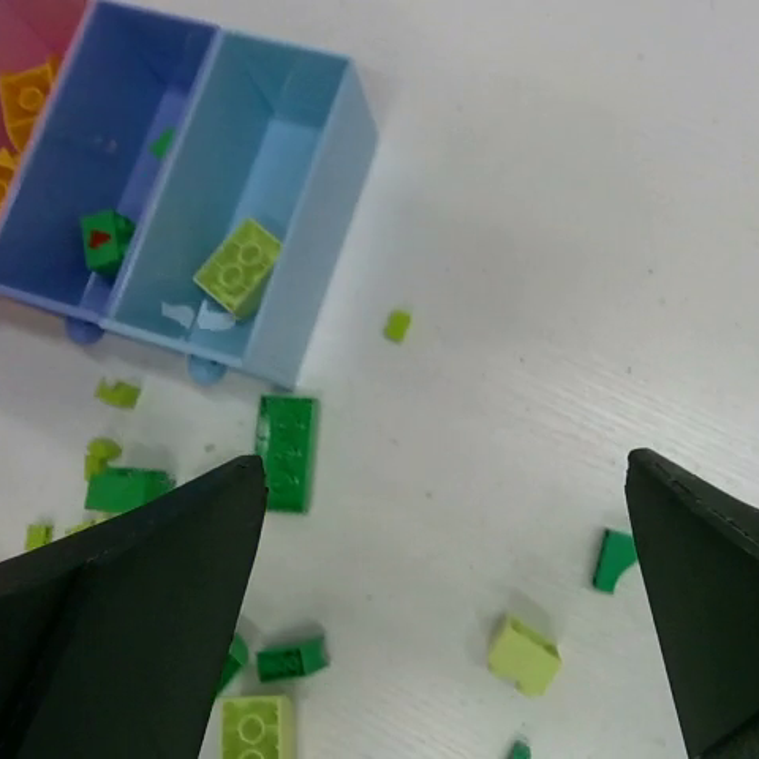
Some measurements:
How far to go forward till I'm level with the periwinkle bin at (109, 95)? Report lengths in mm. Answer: About 272 mm
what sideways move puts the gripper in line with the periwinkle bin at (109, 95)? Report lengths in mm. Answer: Left by 197 mm
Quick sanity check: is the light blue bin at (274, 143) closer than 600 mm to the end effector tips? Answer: Yes
